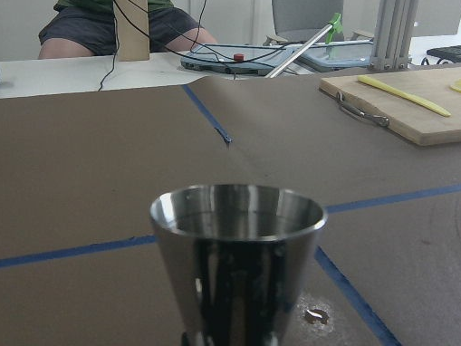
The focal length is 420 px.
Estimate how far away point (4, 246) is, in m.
0.329
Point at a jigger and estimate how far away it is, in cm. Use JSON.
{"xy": [237, 244], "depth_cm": 15.3}
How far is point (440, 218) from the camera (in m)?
0.362
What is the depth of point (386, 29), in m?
0.741
